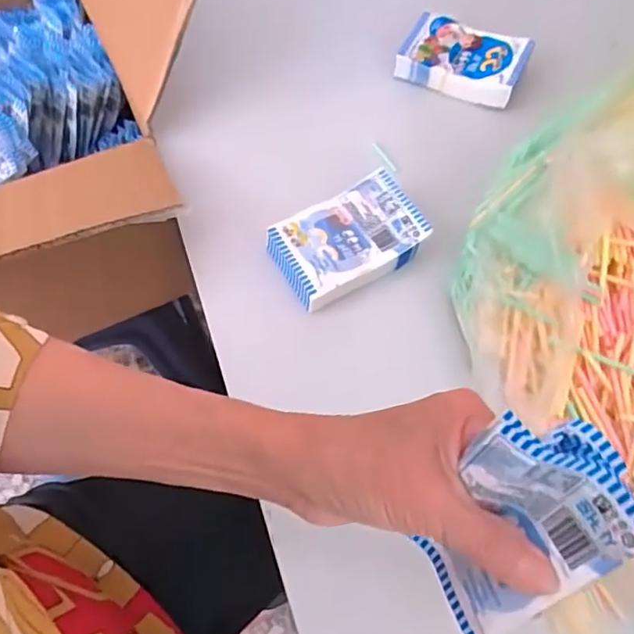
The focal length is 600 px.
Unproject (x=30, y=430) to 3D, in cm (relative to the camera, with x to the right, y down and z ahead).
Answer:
(-13.7, 5.4, 28.4)

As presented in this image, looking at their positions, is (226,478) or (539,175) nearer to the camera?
(226,478)

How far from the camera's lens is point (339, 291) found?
0.435 meters

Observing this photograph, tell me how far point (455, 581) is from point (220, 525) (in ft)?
0.926

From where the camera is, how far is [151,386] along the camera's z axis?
0.959 ft

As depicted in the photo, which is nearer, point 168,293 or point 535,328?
point 535,328

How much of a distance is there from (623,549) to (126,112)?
0.570 m

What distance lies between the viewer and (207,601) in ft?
1.685

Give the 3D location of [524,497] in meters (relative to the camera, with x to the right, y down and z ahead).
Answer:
(0.084, 0.073, 0.246)

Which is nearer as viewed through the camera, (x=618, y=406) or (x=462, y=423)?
(x=462, y=423)

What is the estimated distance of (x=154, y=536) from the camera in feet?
1.657

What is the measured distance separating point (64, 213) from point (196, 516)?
0.279 m

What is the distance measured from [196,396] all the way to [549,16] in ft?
3.981

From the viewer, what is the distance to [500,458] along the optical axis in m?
0.232

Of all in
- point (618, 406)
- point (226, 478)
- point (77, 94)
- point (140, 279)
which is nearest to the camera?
point (226, 478)

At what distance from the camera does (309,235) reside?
1.467 feet

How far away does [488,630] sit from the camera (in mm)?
257

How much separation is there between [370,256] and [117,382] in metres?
0.216

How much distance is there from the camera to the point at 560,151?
403 millimetres

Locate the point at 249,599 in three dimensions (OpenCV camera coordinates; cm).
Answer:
(-5.8, 24.3, 51.8)

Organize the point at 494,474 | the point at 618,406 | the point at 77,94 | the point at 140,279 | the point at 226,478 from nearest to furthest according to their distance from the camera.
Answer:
the point at 494,474
the point at 226,478
the point at 618,406
the point at 77,94
the point at 140,279

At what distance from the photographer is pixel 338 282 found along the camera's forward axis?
430 mm
